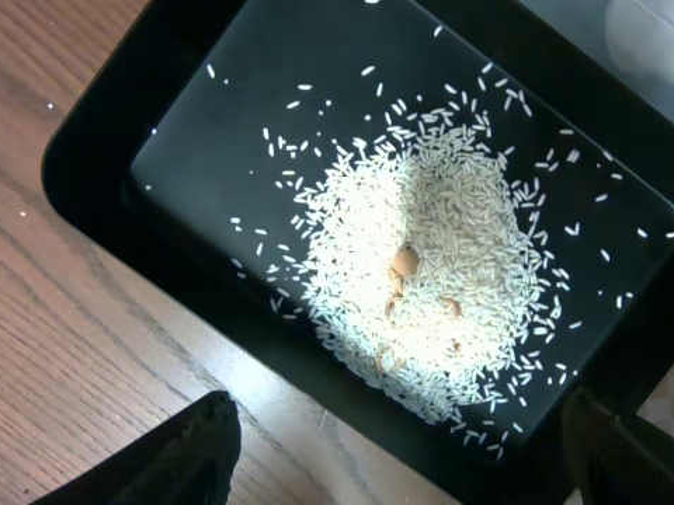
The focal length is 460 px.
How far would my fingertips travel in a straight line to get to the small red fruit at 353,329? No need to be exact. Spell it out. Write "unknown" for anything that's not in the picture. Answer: unknown
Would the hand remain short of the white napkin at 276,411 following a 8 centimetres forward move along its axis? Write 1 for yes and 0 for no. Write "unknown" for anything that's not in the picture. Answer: unknown
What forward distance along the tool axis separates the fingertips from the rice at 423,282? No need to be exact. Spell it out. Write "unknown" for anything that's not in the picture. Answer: thirteen centimetres
